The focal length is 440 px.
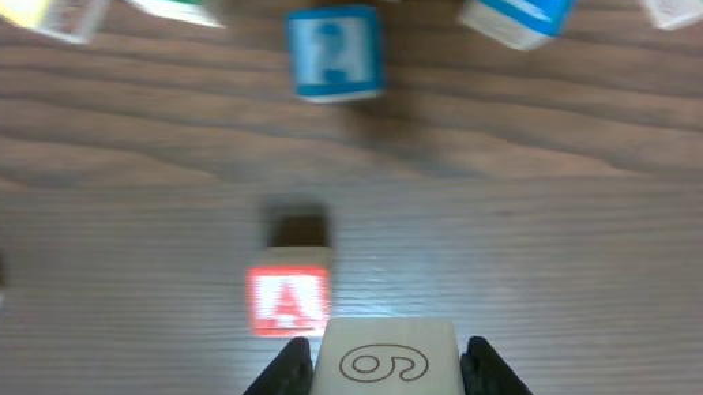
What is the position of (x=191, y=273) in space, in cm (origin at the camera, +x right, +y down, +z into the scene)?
(-7.2, 3.4, 20.4)

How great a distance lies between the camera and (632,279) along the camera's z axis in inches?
7.76

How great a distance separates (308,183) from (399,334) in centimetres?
11.0

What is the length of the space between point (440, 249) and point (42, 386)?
0.651ft

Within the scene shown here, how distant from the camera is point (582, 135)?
0.188m

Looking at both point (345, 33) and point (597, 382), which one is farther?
point (597, 382)

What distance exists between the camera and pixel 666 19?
0.569 ft

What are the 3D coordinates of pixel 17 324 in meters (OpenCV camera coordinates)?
(-0.154, 0.059, 0.211)

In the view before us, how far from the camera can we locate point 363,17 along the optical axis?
156 millimetres

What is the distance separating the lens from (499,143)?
7.49 inches

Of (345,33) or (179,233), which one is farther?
(179,233)

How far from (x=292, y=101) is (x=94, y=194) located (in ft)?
0.315

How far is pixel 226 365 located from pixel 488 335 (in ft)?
0.408

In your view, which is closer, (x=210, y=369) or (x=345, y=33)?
(x=345, y=33)

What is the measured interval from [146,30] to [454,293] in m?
0.174

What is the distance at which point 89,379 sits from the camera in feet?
0.701

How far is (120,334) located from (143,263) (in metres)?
0.037

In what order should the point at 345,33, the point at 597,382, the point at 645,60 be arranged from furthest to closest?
the point at 597,382, the point at 645,60, the point at 345,33

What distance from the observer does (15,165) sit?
0.654 ft

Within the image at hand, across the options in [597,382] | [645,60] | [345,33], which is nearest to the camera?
[345,33]

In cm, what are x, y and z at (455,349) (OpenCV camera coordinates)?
(2.2, 3.1, 8.9)

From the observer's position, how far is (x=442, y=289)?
0.659 ft

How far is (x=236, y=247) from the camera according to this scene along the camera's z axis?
20.2 cm
